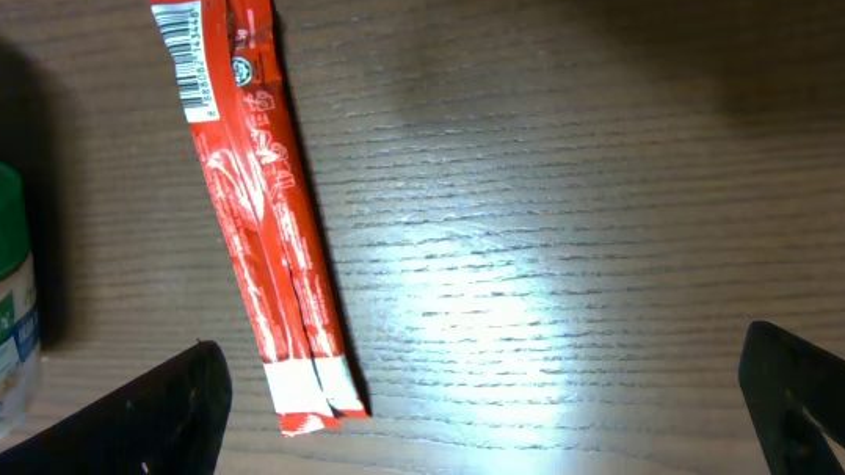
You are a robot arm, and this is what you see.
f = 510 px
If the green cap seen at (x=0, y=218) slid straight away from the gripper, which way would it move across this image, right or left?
Left

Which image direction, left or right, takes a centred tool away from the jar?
Right

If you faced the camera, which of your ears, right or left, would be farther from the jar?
Left

